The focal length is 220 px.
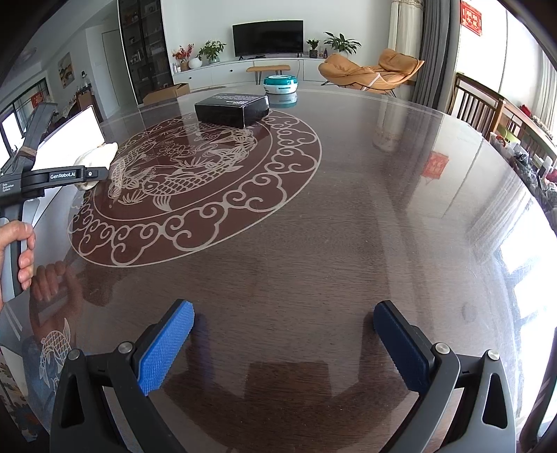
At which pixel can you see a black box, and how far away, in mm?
[231,110], 256 mm

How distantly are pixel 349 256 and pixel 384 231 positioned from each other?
0.038 meters

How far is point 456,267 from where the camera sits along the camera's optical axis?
12.3 cm

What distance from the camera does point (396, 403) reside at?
0.236 feet

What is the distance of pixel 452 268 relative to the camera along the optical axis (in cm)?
12.3

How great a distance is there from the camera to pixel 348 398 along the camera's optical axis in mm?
79

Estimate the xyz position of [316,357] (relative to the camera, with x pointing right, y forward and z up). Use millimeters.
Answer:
(20, 96, -68)

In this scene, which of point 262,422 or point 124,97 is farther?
point 124,97

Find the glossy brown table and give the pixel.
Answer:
[347, 216]

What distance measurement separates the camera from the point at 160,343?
0.227 feet

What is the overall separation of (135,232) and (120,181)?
115 mm

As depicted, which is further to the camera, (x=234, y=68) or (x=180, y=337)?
(x=234, y=68)

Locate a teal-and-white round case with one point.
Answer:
(280,83)

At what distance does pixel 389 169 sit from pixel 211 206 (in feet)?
0.597

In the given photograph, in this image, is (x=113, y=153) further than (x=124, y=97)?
No

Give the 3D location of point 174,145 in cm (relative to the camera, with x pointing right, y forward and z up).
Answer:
(-14.4, 25.9, 11.4)

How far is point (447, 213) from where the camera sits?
0.160m

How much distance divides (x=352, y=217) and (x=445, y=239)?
0.086 meters

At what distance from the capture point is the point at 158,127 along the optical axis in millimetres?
326

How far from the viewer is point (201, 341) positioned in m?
0.103
